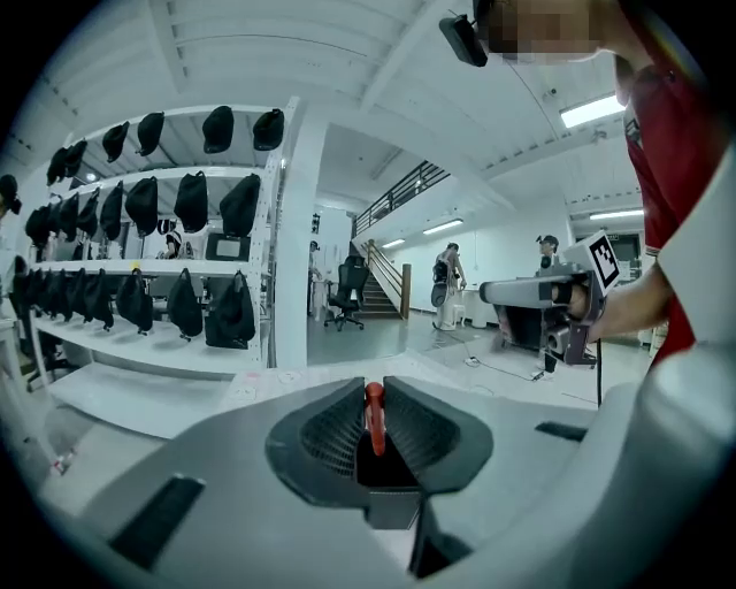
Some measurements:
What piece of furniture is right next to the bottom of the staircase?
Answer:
A black office chair
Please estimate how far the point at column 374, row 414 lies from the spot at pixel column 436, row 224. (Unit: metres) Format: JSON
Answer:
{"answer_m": 5.01}
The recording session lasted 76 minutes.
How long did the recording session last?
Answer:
The recording session lasted 76 minutes.
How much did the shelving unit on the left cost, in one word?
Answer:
Unknown
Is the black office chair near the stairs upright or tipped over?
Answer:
The office chair is standing upright.
